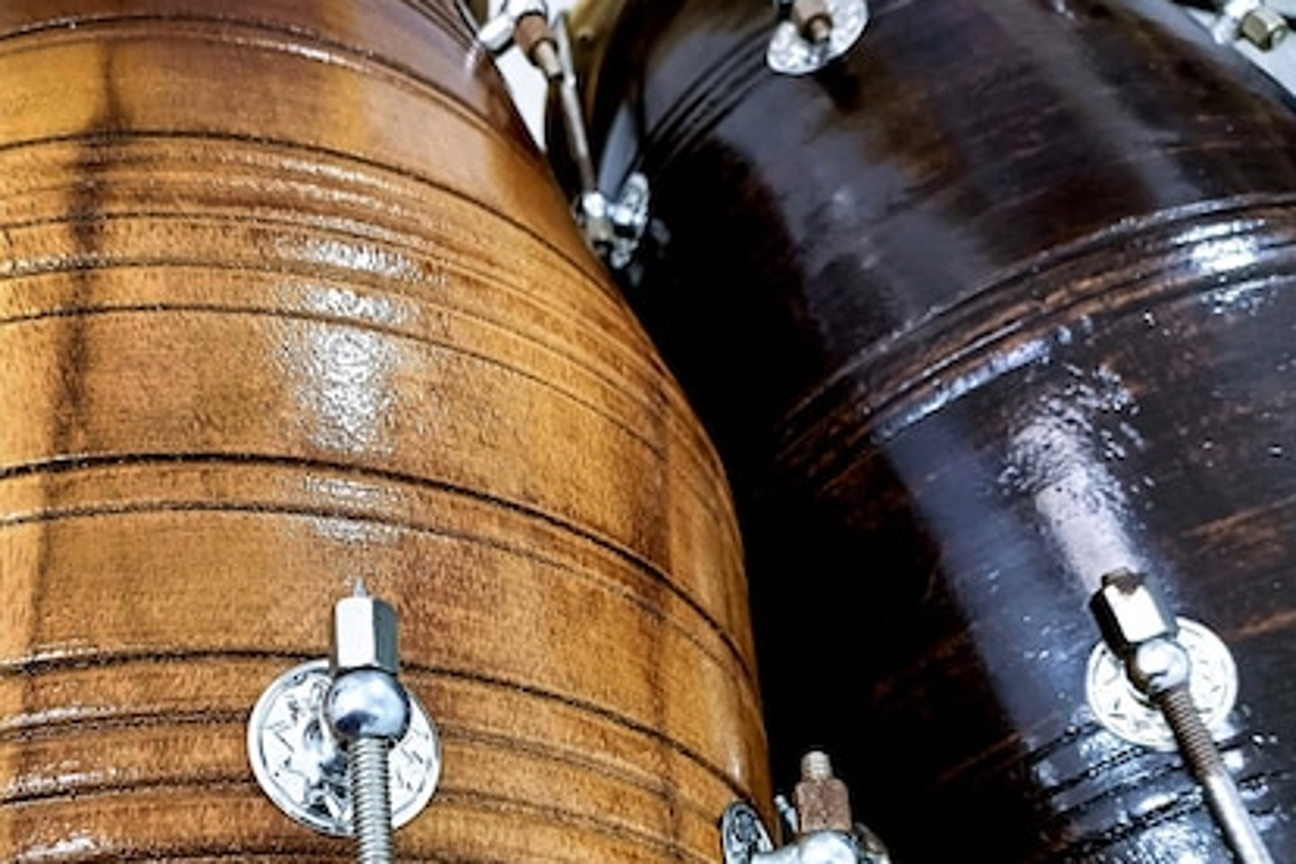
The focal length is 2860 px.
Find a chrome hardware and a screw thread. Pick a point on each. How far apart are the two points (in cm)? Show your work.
Chrome hardware: at (1253, 859), depth: about 69.7 cm
Screw thread: at (370, 799), depth: about 60.2 cm
Difference across the image: about 21.2 cm
Depth difference = 69.7 - 60.2 = 9.5 cm
Straight-line distance = sqrt(difference across the image^2 + depth difference^2) = sqrt(21.2^2 + 9.5^2) = 23.2 cm
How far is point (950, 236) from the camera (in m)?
0.875
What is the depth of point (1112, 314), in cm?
83.2
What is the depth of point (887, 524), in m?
0.851
